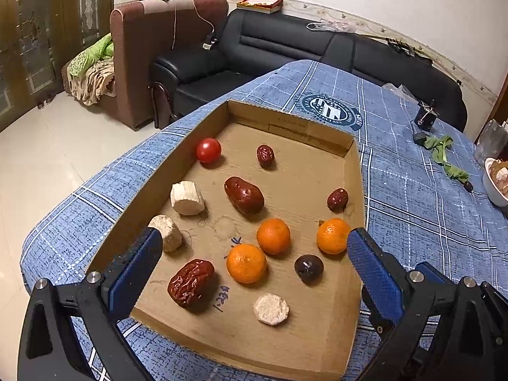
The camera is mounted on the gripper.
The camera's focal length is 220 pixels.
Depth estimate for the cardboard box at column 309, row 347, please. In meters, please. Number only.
0.13
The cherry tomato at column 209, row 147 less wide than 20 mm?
nope
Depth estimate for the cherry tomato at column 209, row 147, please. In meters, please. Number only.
0.26
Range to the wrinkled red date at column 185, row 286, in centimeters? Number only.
14
